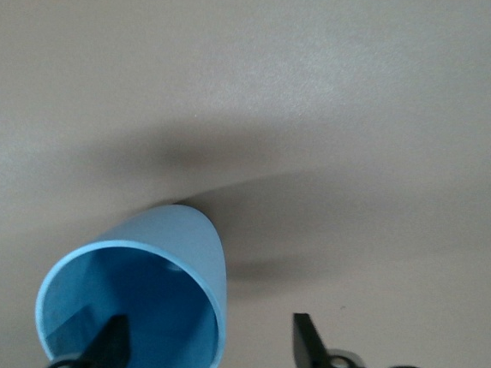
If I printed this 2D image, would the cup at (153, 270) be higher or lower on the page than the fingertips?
higher
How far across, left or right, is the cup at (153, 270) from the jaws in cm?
4.5cm to the left
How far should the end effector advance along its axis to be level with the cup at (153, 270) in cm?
7.3cm
